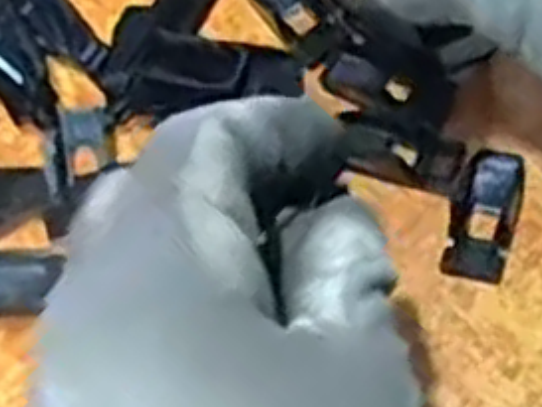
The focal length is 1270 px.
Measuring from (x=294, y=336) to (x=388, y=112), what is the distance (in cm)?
15.3

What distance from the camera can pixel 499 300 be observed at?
364 millimetres

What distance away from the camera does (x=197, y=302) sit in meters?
0.247

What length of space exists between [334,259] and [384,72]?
130 millimetres

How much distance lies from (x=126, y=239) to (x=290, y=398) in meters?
0.047

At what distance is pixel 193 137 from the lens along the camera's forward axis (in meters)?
0.275

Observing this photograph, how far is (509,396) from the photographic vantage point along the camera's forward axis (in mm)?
350

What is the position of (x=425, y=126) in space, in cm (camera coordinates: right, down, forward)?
(4.8, -2.4, 39.4)

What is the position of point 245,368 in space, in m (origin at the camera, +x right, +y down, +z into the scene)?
(-0.005, 0.031, 0.242)

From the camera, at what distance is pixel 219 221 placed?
0.260 meters

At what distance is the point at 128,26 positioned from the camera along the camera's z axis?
42.8 cm

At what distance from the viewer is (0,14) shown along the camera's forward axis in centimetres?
43.1

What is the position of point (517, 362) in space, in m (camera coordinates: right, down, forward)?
(0.069, 0.045, 0.354)

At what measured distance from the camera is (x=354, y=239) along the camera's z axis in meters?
0.291

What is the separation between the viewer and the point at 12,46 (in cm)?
42.2
